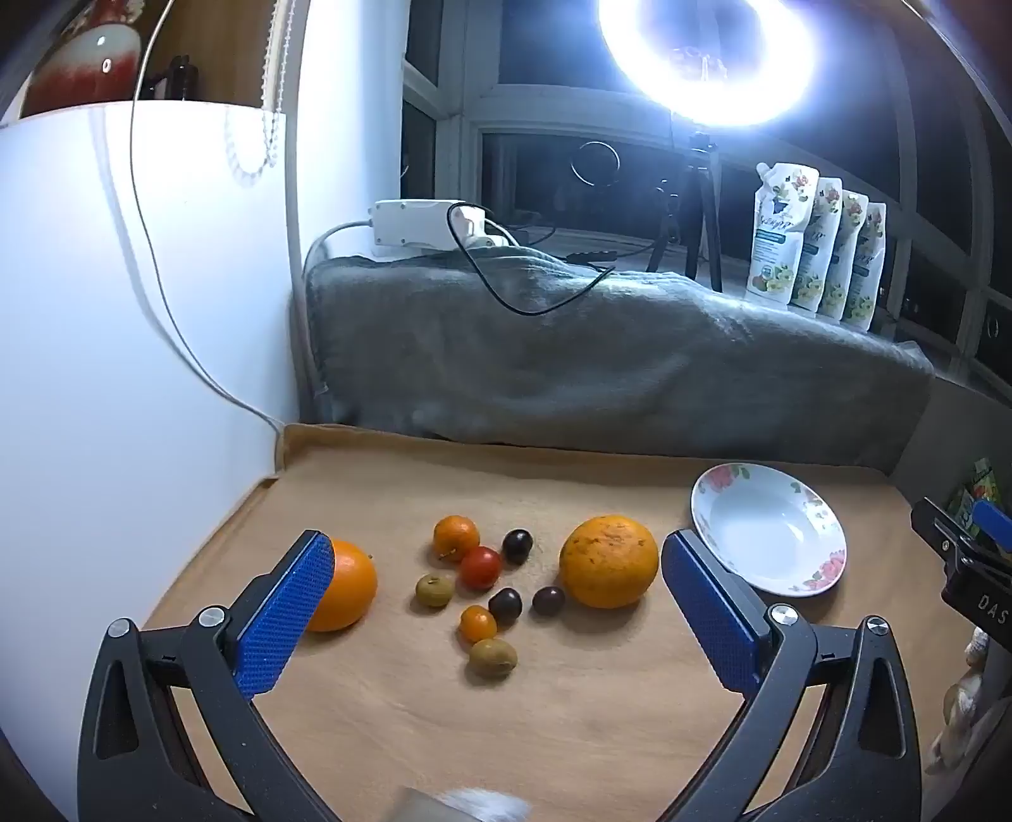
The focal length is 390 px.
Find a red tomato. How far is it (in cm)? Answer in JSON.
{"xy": [482, 563], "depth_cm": 27.3}
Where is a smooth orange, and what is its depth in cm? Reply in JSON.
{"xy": [349, 595], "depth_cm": 22.6}
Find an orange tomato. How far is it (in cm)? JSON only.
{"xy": [479, 626], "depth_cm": 23.4}
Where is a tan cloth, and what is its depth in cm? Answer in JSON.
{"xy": [613, 706], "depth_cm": 18.9}
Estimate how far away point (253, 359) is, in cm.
32.8
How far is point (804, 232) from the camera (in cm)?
41.3
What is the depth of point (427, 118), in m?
0.77
